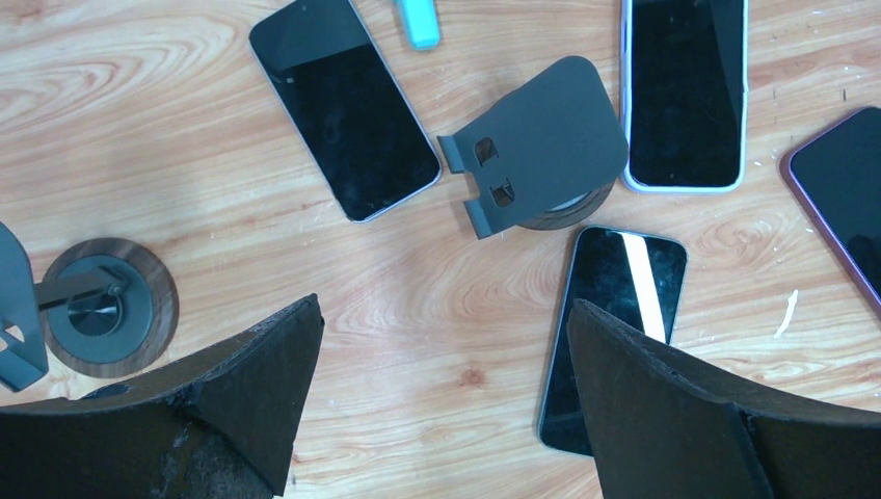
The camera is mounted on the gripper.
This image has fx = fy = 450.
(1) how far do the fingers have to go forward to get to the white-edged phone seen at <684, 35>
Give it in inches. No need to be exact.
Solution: Roughly 8 inches ahead of the tips.
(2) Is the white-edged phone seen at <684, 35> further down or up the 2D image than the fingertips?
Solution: In the 2D image, the white-edged phone seen at <684, 35> appears further up.
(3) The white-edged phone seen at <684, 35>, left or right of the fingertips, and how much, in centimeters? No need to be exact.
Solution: Maybe 15 centimeters right.
